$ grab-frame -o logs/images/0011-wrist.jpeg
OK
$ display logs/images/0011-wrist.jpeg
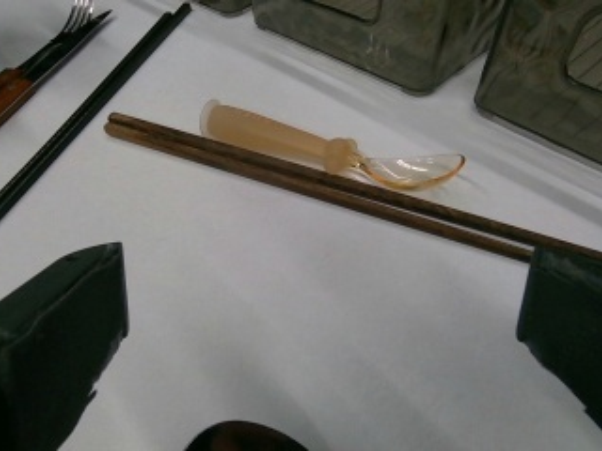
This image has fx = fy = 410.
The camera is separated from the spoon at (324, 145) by nineteen centimetres.
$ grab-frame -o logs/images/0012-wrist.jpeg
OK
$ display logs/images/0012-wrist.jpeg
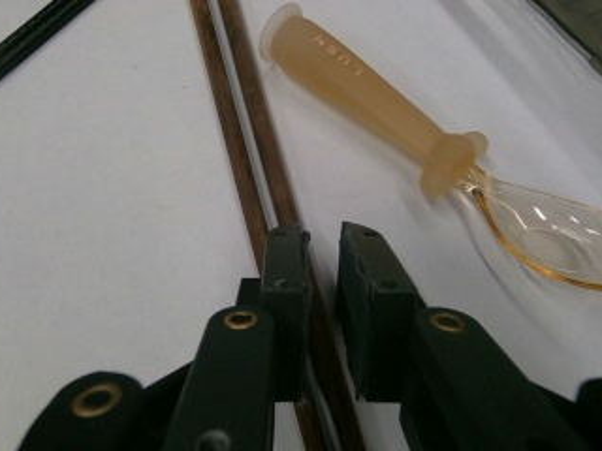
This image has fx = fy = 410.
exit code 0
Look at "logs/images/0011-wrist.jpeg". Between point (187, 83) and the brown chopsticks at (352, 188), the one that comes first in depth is the brown chopsticks at (352, 188).
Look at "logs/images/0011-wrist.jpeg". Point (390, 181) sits nineteen centimetres from the camera.
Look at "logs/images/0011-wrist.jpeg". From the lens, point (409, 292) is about sixteen centimetres away.
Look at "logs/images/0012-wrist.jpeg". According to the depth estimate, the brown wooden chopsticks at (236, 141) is thirteen centimetres from the camera.
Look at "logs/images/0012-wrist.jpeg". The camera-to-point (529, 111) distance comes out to fourteen centimetres.
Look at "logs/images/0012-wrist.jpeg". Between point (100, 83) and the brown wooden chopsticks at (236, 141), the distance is six centimetres.
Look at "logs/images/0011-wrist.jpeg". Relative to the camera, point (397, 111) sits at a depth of twenty-two centimetres.
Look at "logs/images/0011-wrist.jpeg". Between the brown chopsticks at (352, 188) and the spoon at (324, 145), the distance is three centimetres.
